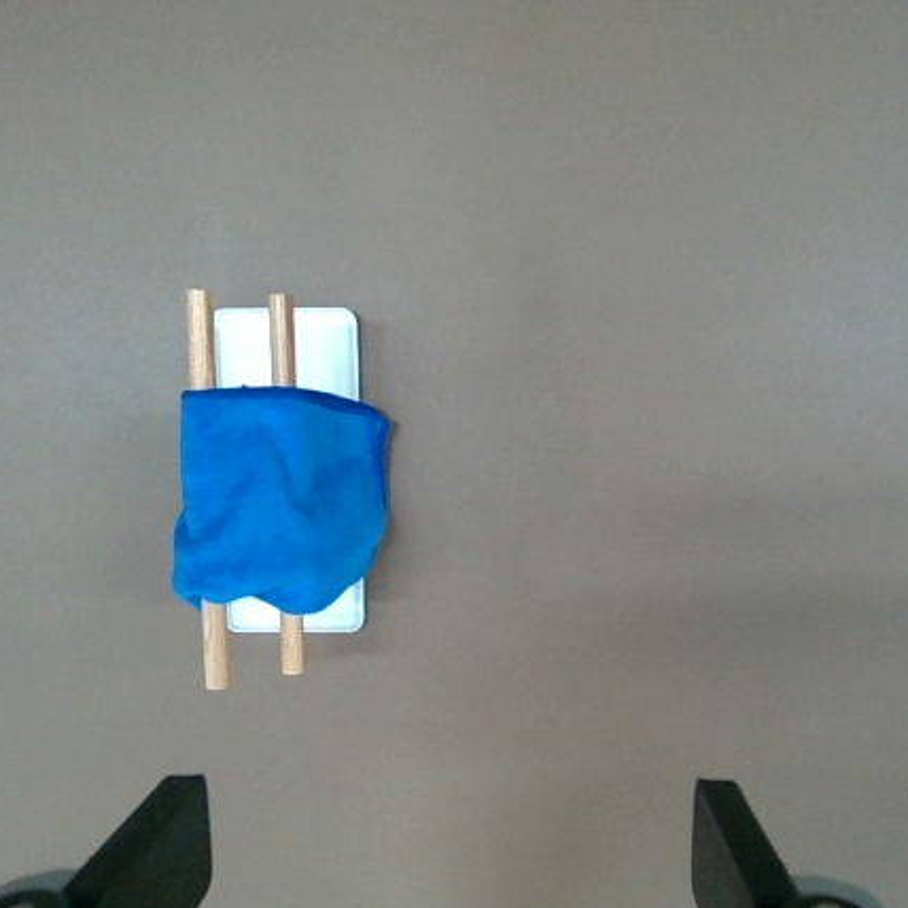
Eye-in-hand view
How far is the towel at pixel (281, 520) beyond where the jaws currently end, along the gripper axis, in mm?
334 millimeters or so.
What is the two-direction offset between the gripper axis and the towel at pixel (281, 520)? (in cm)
The gripper should go 12.4 centimeters to the left and 3.2 centimeters up.
